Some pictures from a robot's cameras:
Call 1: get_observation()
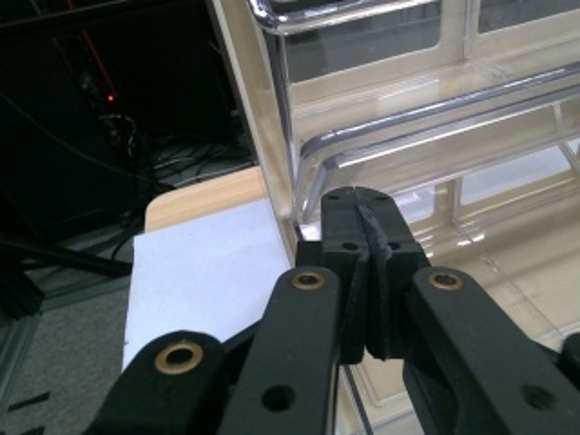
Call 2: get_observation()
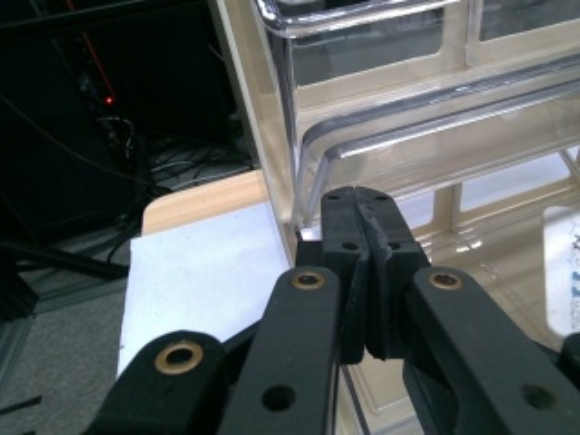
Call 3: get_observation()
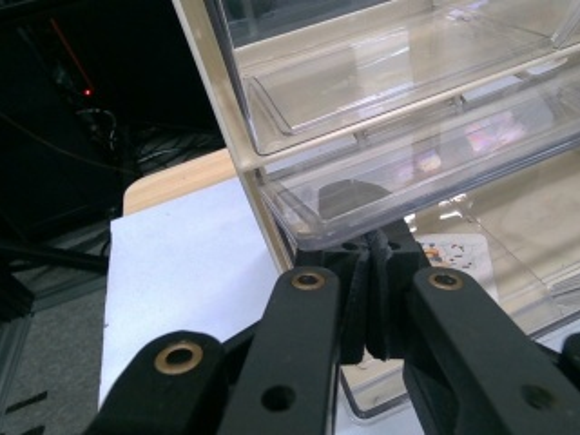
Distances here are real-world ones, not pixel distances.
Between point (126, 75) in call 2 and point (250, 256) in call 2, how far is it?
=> The straight-line distance between point (250, 256) in call 2 and point (126, 75) in call 2 is 148.1 centimeters.
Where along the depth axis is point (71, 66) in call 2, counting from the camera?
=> The distance between the lens and point (71, 66) in call 2 is 110.8 centimeters.
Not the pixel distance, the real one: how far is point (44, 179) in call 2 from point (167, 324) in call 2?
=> Going straight from point (44, 179) in call 2 to point (167, 324) in call 2 covers 109.4 centimeters.
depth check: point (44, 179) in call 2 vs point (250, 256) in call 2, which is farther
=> Checking point (44, 179) in call 2 against point (250, 256) in call 2, the farther from the camera turns out to be point (44, 179) in call 2.
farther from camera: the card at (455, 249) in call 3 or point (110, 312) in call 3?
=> Of the card at (455, 249) in call 3 and point (110, 312) in call 3, the more distant from the viewpoint is point (110, 312) in call 3.
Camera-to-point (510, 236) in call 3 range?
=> Point (510, 236) in call 3 appears at a camera distance of 24.1 centimeters.
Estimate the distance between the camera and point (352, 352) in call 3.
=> The estimated depth of point (352, 352) in call 3 from the camera is 8.6 centimeters.
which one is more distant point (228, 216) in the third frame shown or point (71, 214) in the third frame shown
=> Seen from the camera, of point (228, 216) in the third frame shown and point (71, 214) in the third frame shown the further one is point (71, 214) in the third frame shown.
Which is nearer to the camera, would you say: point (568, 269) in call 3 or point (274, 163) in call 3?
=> Between point (274, 163) in call 3 and point (568, 269) in call 3, the nearer to the camera turns out to be point (274, 163) in call 3.
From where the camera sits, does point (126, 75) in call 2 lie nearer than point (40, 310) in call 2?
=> Nope.
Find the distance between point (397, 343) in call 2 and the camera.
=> The camera sees point (397, 343) in call 2 at a depth of 8.4 centimeters.
